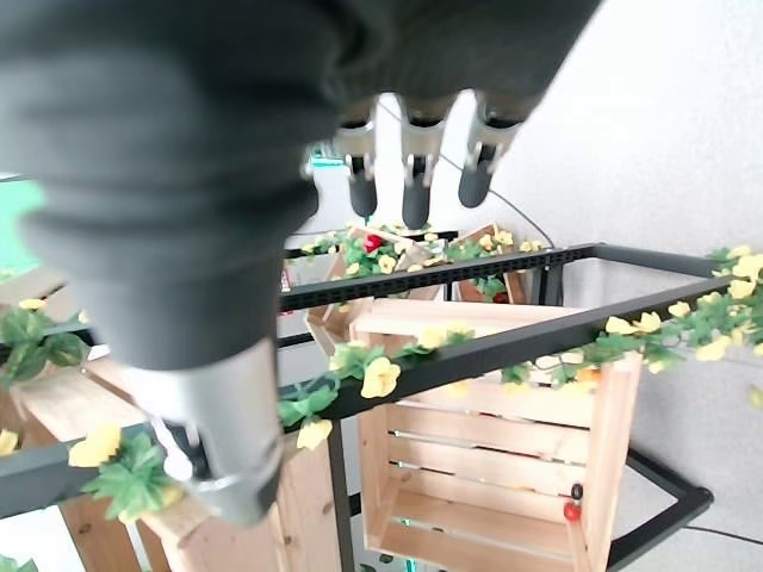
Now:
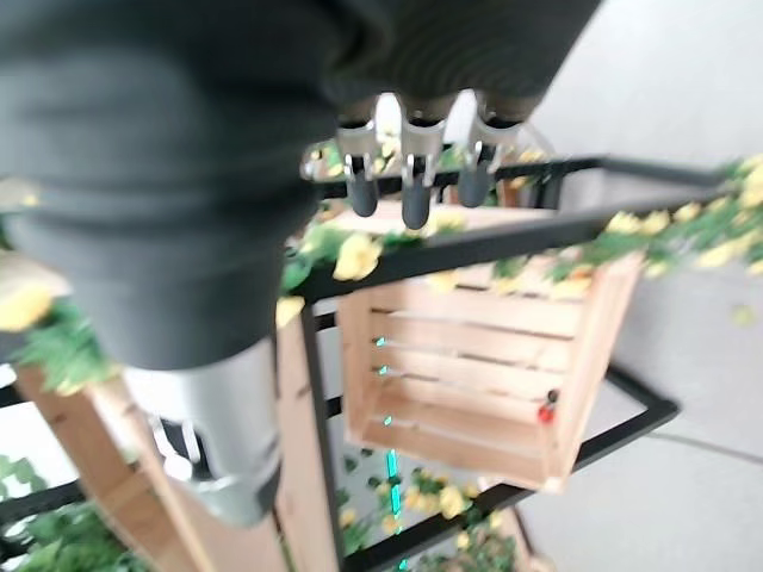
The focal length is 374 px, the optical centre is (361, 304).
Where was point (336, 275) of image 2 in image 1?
[362, 395]
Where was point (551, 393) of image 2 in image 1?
[575, 488]
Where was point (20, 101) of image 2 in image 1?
on the gripper
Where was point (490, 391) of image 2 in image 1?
[513, 485]
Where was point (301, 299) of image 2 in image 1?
[328, 423]
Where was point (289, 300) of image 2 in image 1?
[317, 424]
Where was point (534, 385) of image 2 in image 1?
[557, 479]
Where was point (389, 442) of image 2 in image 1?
[408, 548]
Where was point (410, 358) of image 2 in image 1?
[427, 450]
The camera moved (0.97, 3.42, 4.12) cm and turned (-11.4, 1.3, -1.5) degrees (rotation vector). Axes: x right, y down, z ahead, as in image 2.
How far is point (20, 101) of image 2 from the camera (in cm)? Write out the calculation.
Match in image 1: it moves with the camera, so can't triangulate
Depth by eye ≈ 4.6 cm
